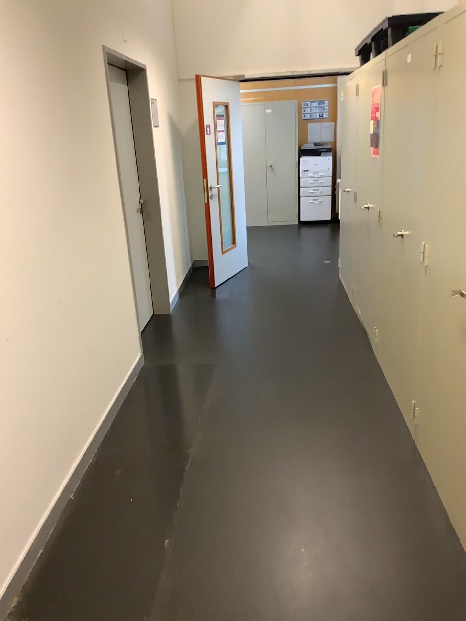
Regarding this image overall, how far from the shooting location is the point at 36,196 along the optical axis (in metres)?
2.05

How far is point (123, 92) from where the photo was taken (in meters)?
3.92

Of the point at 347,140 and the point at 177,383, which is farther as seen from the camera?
the point at 347,140

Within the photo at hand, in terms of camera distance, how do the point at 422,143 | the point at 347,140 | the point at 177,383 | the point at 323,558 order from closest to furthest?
1. the point at 323,558
2. the point at 422,143
3. the point at 177,383
4. the point at 347,140

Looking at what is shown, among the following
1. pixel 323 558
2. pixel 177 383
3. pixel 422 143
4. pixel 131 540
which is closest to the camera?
pixel 323 558

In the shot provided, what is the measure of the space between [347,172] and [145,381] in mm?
2498

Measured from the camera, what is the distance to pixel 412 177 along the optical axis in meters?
2.40

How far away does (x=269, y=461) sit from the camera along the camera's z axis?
97.9 inches

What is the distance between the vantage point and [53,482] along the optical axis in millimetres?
2203

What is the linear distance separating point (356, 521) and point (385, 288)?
1460mm

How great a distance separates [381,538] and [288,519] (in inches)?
14.3

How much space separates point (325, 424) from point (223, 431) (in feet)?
1.79

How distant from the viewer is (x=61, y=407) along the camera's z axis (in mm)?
2264

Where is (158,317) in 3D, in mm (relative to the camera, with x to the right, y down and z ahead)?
(-644, 122, 4480)

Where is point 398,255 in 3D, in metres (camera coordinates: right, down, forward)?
(0.88, -0.26, 2.73)

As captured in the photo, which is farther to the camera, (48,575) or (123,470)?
(123,470)

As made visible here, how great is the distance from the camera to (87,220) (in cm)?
268

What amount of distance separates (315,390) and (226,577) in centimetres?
145

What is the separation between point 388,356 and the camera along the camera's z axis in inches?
122

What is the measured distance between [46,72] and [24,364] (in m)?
1.23

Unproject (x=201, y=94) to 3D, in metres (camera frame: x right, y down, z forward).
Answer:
(-0.29, -1.96, 4.84)

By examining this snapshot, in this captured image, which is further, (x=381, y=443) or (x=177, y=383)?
(x=177, y=383)

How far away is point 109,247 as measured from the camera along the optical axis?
3031mm
